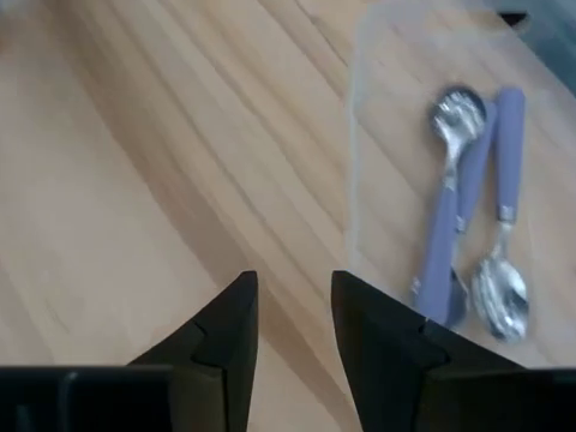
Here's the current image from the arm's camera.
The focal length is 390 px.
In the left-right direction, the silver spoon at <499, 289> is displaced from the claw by 141 millimetres to the right.
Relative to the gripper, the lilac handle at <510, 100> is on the right.
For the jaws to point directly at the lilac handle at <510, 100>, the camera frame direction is up.
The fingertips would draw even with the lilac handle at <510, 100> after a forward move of 187 millimetres.
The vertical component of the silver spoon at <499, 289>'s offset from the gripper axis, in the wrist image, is 75 millimetres down.
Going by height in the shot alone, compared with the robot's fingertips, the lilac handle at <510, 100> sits higher.
